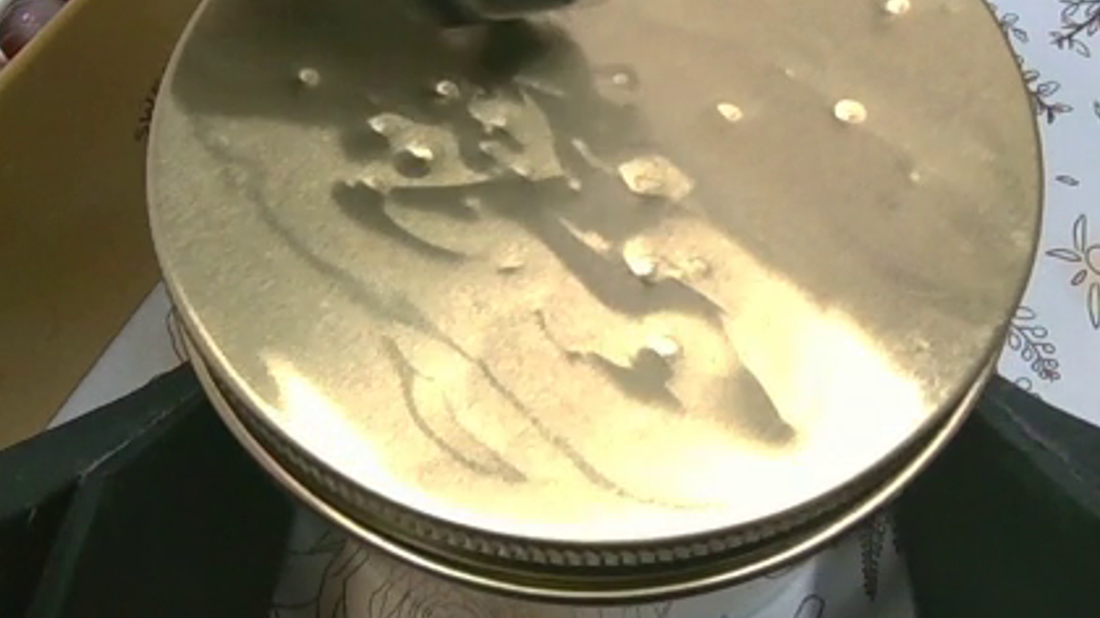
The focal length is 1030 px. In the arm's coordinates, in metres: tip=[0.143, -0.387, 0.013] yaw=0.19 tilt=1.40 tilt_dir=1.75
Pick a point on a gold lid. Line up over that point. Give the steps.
Gold lid: pixel (608, 294)
Where the gripper would land: (593, 343)
Error right in the picture ≈ 0.001 m
Error up in the picture ≈ -0.023 m, ignoring height (the point only appears above the landing spot because of the viewpoint)
Picture right, in the arm's axes = (cos(yaw), sin(yaw)) = (cos(0.19), sin(0.19)) = (0.982, 0.189)
Picture up, in the arm's axes = (-sin(yaw), cos(yaw)) = (-0.189, 0.982)
Move = error right × picture right + error up × picture up = 0.001 × (0.982, 0.189) + (-0.023) × (-0.189, 0.982) = (0.005, -0.022) m
New position = tip + move = (0.143, -0.387) + (0.005, -0.022) = (0.148, -0.409) m
Length of the move = √(0.005² + (-0.022)²) = 0.023 m
Lined up before moving (within 0.02 m)? 0.023 ≥ 0.02, so no
